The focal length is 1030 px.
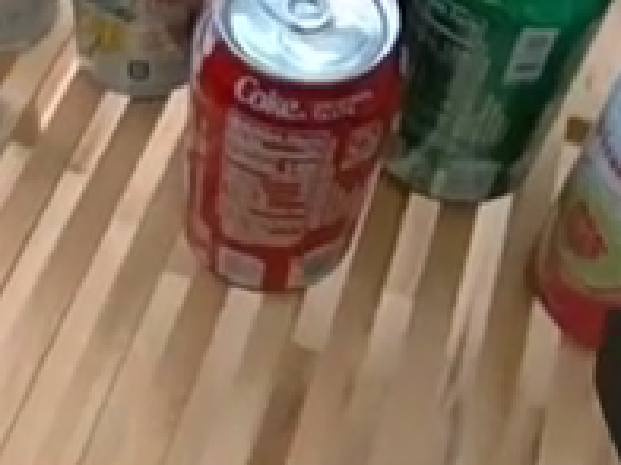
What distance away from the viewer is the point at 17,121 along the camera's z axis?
1.359ft

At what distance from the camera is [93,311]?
14.81 inches

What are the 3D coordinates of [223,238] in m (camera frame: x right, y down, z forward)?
(-0.032, 0.002, 0.359)

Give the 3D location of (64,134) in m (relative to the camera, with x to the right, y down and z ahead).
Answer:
(-0.102, -0.041, 0.415)

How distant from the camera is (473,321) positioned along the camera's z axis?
1.287 ft

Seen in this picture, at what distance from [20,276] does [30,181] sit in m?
0.043

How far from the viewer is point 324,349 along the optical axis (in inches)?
14.94

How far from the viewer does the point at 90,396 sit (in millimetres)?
359

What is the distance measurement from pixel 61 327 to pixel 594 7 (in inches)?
8.34

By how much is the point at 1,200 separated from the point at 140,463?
4.75 inches

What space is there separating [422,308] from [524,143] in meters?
0.071

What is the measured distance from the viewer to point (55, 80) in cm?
42.7

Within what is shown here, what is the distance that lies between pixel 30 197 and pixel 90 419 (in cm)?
9.6

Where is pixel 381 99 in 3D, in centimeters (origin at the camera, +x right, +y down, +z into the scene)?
(2.0, -3.9, 30.2)

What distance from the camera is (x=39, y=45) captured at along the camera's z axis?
1.432 feet

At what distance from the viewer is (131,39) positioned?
0.395 metres

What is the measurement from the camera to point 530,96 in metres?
0.353

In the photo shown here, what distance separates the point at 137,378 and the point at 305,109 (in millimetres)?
129
